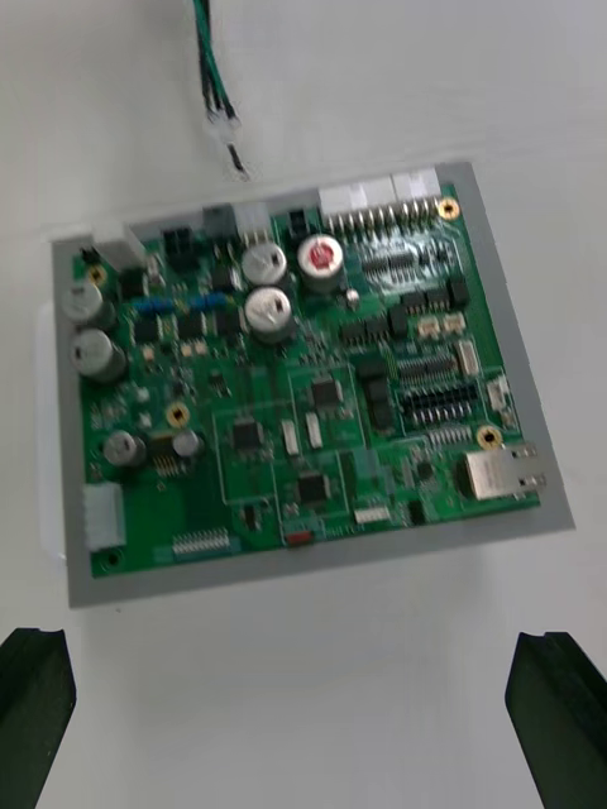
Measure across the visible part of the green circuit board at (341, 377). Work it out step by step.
Physical span ≈ 17.0 cm
Endpoints: (84, 418), (500, 352)
Span in the image = sqrt((500 - 84)^2 + (418 - 352)^2) = 421 px
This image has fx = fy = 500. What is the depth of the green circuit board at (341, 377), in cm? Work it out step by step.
Distance = focal length * physical span / span in the image = 500 * 17.0 / 421 = 20.2 cm
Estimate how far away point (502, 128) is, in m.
0.381
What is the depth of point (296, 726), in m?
0.298
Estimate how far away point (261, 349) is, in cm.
20.5
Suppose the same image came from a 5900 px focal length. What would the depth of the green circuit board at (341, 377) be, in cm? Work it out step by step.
Distance = focal length * physical span / span in the image = 5900 * 17.0 / 421 = 238.2 cm
